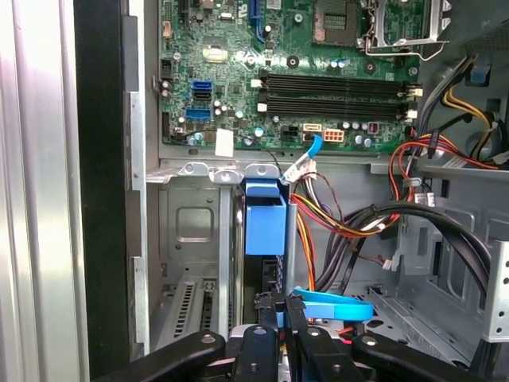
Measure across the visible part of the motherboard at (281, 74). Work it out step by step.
Real size ≈ 24.6 cm
Endpoints: (160, 72), (417, 77)
Size in the image = √((417 - 160)² + (77 - 72)²) = 257 px
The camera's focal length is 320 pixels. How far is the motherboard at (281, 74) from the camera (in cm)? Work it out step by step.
Depth = focal length × real size / size in the image = 320 × 24.6 / 257 = 30.6 cm
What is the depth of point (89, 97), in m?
0.134
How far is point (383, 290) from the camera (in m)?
0.346
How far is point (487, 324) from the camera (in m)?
0.184
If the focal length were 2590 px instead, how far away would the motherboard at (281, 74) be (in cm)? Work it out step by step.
Depth = focal length × real size / size in the image = 2590 × 24.6 / 257 = 247.9 cm
